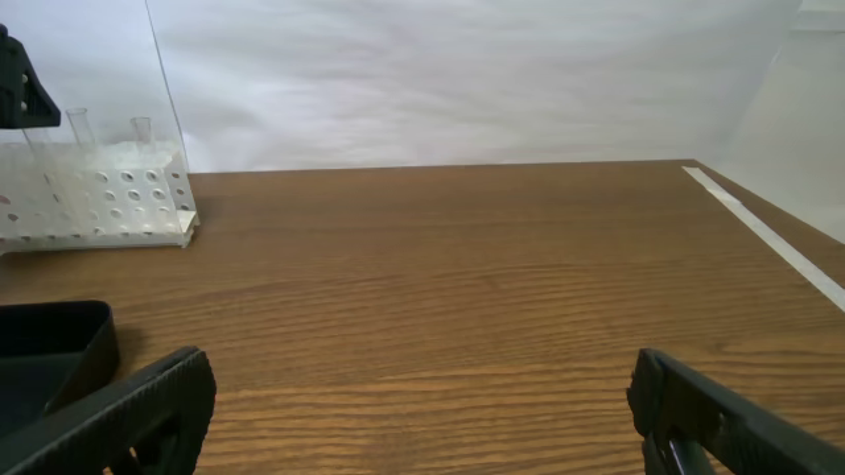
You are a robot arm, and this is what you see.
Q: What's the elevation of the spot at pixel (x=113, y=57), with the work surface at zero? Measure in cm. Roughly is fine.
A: Its height is 15 cm.
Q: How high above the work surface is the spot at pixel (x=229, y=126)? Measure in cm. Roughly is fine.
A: It's 6 cm up.
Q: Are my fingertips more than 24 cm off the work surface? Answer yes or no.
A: No
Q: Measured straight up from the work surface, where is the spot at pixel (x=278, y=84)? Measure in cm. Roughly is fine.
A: It's 12 cm up.
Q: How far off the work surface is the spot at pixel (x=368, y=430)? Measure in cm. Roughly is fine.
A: It's 0 cm up.
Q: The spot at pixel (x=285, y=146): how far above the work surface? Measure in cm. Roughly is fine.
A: It's 3 cm up.
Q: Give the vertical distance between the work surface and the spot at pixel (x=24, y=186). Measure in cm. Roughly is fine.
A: Its height is 7 cm.
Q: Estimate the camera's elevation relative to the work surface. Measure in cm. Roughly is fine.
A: It's 25 cm up.
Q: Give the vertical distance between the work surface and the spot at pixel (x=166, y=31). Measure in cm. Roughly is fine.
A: Its height is 18 cm.
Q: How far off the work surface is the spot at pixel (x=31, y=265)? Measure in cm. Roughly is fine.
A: It's 0 cm up.
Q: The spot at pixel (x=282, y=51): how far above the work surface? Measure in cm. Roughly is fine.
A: Its height is 16 cm.
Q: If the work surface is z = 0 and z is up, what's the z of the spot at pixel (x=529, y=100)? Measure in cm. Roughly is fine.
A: Its height is 10 cm.
